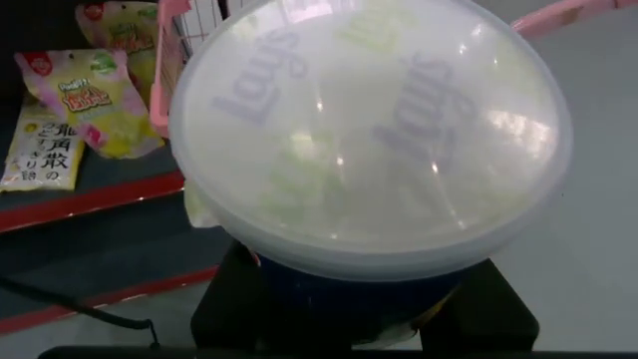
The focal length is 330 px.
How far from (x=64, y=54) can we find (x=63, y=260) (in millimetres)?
692

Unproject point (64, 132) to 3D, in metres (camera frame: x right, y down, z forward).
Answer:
(-0.504, -0.093, 0.653)

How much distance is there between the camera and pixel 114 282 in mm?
923

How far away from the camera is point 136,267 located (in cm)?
94.4

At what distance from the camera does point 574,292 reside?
1.049 metres

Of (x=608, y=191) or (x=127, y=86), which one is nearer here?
(x=127, y=86)

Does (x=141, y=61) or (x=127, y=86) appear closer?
(x=127, y=86)

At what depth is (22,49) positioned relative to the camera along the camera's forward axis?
65.7 cm

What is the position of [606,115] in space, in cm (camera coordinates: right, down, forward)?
(128.8, -28.4, 146.1)

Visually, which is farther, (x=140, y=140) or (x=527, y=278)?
(x=527, y=278)

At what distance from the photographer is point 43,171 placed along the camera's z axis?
61.0 centimetres

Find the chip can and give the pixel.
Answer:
(369, 130)

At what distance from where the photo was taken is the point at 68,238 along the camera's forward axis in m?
0.974

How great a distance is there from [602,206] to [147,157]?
1.515 metres

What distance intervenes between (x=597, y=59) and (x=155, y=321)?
2246 millimetres

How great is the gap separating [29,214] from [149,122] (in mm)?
282

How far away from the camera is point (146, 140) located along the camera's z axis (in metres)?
0.635

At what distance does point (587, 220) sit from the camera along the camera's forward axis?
118.5 centimetres
